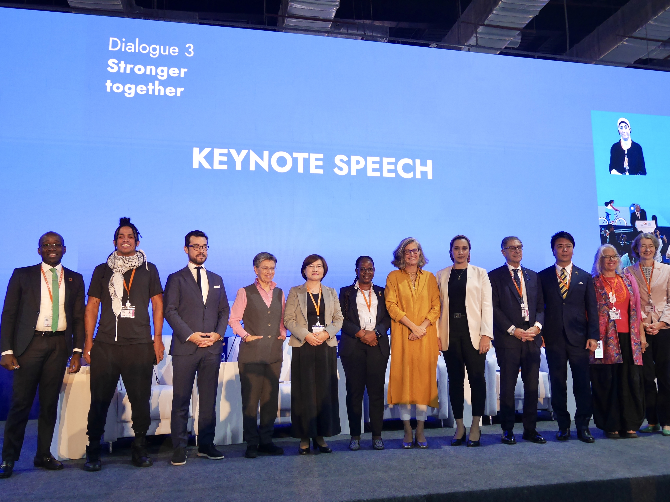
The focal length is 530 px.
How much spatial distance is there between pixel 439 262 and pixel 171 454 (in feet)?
9.41

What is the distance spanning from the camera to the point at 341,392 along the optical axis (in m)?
3.91

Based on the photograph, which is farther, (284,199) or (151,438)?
(284,199)

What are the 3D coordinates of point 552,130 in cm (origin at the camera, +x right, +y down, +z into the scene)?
(223, -124, 542)

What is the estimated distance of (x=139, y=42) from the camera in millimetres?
4685

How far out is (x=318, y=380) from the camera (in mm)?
3263

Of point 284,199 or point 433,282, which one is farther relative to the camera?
point 284,199

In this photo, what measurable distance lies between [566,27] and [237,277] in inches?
211

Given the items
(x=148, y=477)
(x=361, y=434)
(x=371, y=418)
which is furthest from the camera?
(x=361, y=434)

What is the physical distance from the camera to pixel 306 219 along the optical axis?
15.7 feet

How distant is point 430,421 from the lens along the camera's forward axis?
436cm

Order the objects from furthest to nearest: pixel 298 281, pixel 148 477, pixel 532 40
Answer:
pixel 532 40, pixel 298 281, pixel 148 477

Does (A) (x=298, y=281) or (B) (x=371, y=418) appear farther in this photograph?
(A) (x=298, y=281)

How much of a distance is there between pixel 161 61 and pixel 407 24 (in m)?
3.71

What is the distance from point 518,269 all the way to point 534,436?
109 cm

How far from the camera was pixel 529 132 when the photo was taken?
537 cm

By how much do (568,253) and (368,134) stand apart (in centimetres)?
224

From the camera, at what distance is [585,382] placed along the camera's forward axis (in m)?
3.49

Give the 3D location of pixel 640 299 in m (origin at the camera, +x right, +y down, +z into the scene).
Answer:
(2.20, 0.35, 3.81)

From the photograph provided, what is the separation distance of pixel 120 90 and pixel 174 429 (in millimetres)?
3022

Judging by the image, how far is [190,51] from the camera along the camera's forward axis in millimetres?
4785

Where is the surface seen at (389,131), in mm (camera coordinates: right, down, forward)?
(528, -1154, 5089)

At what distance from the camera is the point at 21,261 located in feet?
14.0
